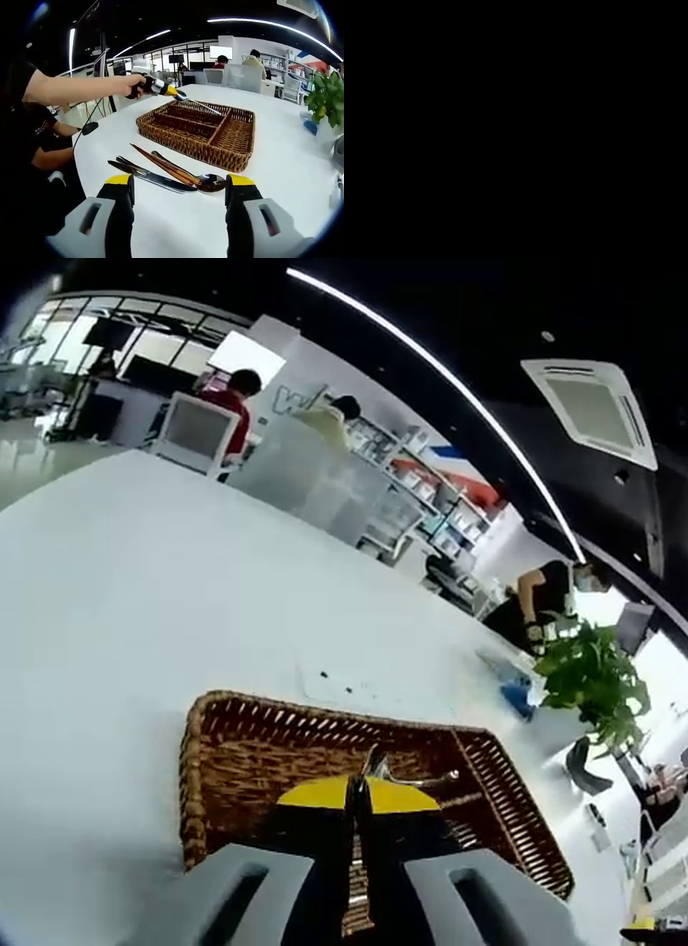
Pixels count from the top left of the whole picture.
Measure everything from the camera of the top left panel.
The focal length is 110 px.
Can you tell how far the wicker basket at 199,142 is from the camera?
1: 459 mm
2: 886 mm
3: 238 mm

3

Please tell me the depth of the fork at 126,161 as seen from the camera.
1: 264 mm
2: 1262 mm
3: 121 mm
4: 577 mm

1

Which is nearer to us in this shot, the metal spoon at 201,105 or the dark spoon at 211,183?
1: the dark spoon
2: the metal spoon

1

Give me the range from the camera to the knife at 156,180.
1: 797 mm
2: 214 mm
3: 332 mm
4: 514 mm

2

